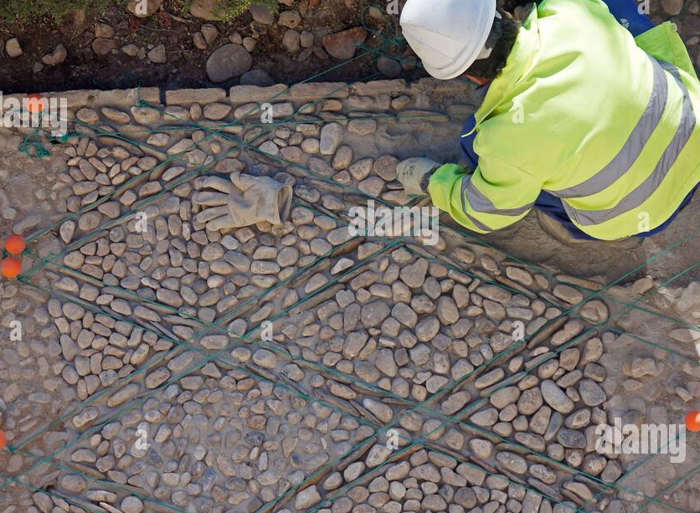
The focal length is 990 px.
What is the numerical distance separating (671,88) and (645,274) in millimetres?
1155

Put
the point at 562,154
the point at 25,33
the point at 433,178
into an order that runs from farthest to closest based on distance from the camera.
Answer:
the point at 25,33 → the point at 433,178 → the point at 562,154

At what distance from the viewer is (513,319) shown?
489 centimetres

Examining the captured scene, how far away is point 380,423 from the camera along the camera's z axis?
15.9ft

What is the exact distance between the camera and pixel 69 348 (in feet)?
16.7

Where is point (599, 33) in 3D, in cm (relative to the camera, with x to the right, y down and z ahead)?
(102, -91, 403)

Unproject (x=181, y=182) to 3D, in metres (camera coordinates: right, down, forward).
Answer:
(-0.88, -0.39, 5.19)

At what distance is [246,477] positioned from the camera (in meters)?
4.86

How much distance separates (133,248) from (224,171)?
0.61m

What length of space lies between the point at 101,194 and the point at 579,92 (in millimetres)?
2592

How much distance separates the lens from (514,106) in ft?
13.0

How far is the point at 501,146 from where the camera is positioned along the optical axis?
13.1ft

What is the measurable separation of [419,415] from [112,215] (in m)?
1.89

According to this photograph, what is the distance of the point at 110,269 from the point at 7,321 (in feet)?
1.91

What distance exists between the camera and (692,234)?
5106mm

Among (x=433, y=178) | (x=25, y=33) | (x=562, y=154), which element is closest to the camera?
(x=562, y=154)

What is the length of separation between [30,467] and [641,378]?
10.0ft

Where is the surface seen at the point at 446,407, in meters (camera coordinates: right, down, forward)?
(0.47, 0.74, 4.84)

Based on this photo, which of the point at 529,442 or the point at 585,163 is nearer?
the point at 585,163

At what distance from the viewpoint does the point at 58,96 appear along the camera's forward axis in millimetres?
5292

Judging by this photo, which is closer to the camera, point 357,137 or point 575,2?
point 575,2

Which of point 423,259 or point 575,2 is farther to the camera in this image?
point 423,259

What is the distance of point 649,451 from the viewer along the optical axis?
4.79 meters
